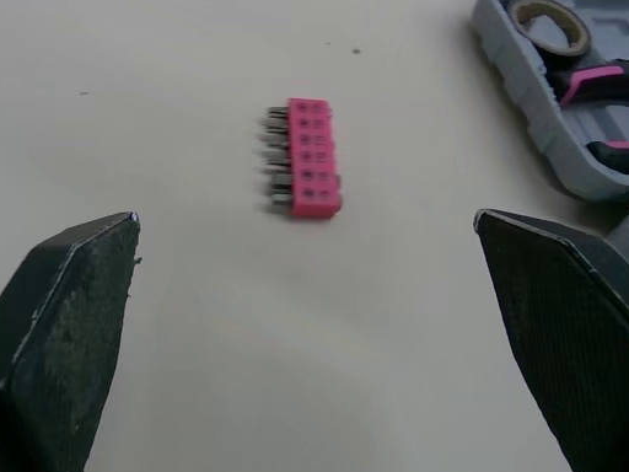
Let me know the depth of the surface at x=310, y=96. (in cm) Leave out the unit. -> 19.4
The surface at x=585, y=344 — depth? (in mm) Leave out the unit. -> 68
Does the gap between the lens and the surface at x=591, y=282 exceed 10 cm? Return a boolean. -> False
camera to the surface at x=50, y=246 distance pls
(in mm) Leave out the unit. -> 68
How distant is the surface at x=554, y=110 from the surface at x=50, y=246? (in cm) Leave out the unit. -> 19.0
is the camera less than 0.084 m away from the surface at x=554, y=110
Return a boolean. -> False
